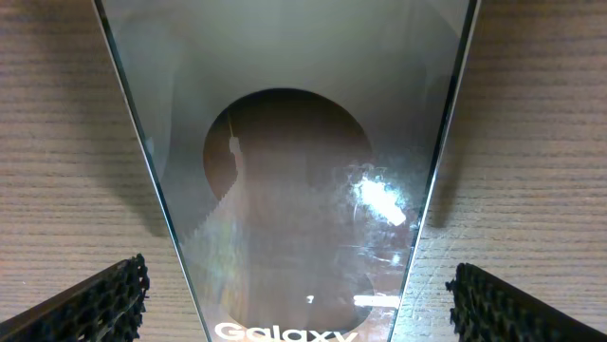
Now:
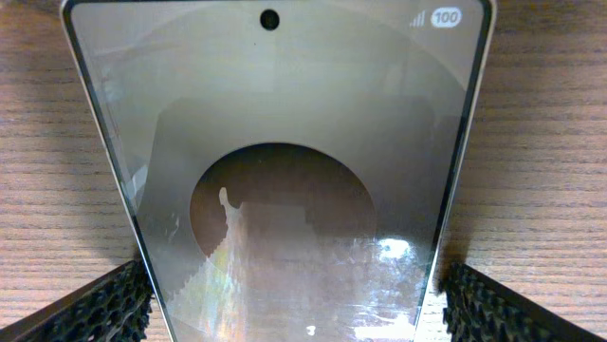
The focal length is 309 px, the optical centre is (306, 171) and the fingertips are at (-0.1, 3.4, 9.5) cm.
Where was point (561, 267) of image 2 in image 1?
[544, 214]
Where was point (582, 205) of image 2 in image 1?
[567, 155]
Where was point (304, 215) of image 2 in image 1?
[308, 160]
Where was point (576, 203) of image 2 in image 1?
[561, 153]
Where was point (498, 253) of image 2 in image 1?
[487, 200]
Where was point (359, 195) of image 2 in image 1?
[359, 141]
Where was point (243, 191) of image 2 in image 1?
[252, 137]
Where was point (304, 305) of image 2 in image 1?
[307, 247]
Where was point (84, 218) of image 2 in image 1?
[103, 167]
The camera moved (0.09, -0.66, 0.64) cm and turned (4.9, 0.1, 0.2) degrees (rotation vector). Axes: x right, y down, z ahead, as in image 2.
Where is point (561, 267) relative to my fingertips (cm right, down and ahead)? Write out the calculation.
Same point in image 1: (544, 214)
Lens distortion: small
Without the rotation = (544, 214) rotated by (-4.9, -0.1, -0.2) degrees = (547, 240)
Shift in y = 240 - 267 = -27 px
Pixels from centre = 240 - 171 = 69 px
Depth = (focal length · move down - pixels from centre · move ahead) / shift = (309 · (-0.66) - 69 · 0.64) / (-27) = (-203.94 - 44.16) / (-27) = -248.1 / (-27) = 9.2 cm
Right of the camera = (x - centre x) · depth / focal length = (561 - 306) · 9.2 / 309 = 7.6 cm
Down from the camera = (y - centre y) · depth / focal length = (267 - 171) · 9.2 / 309 = 2.9 cm
Offset = (right, down, depth) - fingertips = (7.6, 2.9, 9.2) - (-0.1, 3.4, 9.5) = (7.7, -0.5, -0.3) cm
Between the fingers? no
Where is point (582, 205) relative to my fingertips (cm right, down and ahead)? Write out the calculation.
Same point in image 1: (567, 155)
Lens distortion: small
Without the rotation = (567, 155) rotated by (-4.9, -0.1, -0.2) degrees = (566, 181)
Shift in y = 181 - 205 = -24 px
Pixels from centre = 181 - 171 = 10 px
Depth = (focal length · move down - pixels from centre · move ahead) / shift = (309 · (-0.66) - 10 · 0.64) / (-24) = (-203.94 - 6.4) / (-24) = -210.34 / (-24) = 8.8 cm
Right of the camera = (x - centre x) · depth / focal length = (582 - 306) · 8.8 / 309 = 7.9 cm
Down from the camera = (y - centre y) · depth / focal length = (205 - 171) · 8.8 / 309 = 1.0 cm
Offset = (right, down, depth) - fingertips = (7.9, 1.0, 8.8) - (-0.1, 3.4, 9.5) = (8.0, -2.4, -0.7) cm
Between the fingers? no
